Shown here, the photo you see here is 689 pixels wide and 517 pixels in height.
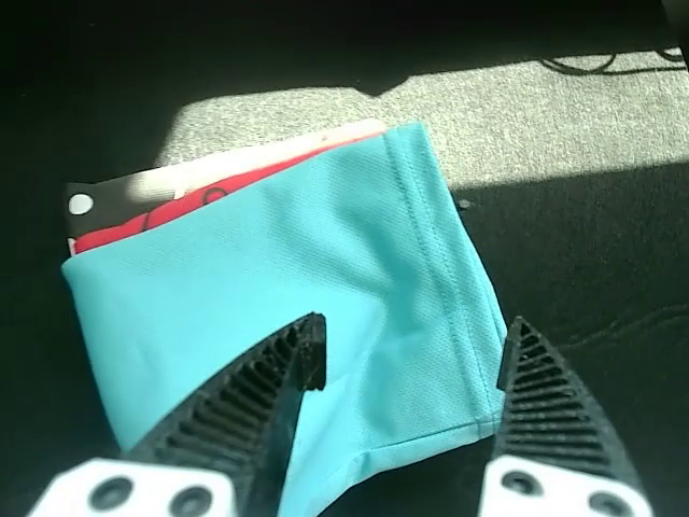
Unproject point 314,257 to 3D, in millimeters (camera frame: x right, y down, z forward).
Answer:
(-18, 0, 212)

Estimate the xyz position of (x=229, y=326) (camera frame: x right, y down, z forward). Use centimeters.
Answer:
(-5.2, 2.8, 19.7)

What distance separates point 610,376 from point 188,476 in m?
0.296

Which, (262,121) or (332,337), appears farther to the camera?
(262,121)

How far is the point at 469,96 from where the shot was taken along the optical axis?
32.4cm

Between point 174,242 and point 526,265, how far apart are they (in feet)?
0.695

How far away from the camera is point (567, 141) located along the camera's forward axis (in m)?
0.333

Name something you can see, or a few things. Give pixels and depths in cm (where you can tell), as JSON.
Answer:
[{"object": "turquoise shirt", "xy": [281, 292], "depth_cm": 20.7}, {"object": "red shirt", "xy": [135, 226]}]

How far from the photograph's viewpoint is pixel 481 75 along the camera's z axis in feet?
1.078

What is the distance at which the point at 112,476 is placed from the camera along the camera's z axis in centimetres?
7.5

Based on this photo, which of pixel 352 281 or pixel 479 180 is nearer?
pixel 352 281

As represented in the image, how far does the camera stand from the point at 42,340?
24.3 cm

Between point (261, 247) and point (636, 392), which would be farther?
point (636, 392)

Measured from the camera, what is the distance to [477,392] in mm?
201

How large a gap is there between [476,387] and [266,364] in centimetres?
11.9

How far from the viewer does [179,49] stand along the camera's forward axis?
0.288m

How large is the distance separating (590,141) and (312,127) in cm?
19.3

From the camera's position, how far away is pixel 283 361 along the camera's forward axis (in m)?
0.112
